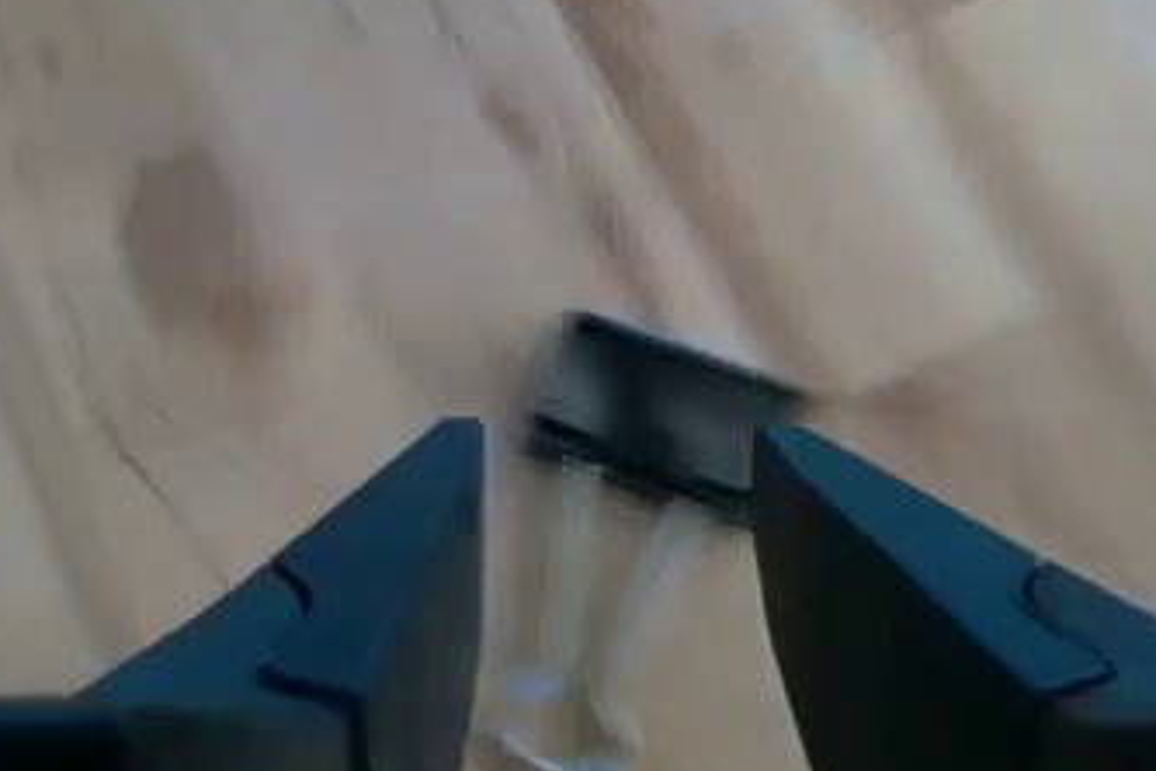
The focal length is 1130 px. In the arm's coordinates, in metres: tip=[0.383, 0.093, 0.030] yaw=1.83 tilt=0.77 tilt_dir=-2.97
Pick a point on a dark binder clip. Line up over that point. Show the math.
Dark binder clip: pixel (661, 401)
Going straight down, the gripper lands at: (583, 541)
Error right in the picture ≈ 0.011 m
Error up in the picture ≈ 0.019 m
Picture right, in the arm's axes = (cos(yaw), sin(yaw)) = (cos(1.83), sin(1.83)) = (-0.256, 0.967)
Picture up, in the arm's axes = (-sin(yaw), cos(yaw)) = (-0.967, -0.256)
Move = error right × picture right + error up × picture up = 0.011 × (-0.256, 0.967) + 0.019 × (-0.967, -0.256) = (-0.021, 0.006) m
Target = tip + move = (0.383, 0.093) + (-0.021, 0.006) = (0.362, 0.099) m
Distance to move = √((-0.021)² + 0.006²) = 0.022 m
Lined up before moving (within 0.02 m)? 0.022 ≥ 0.02, so no
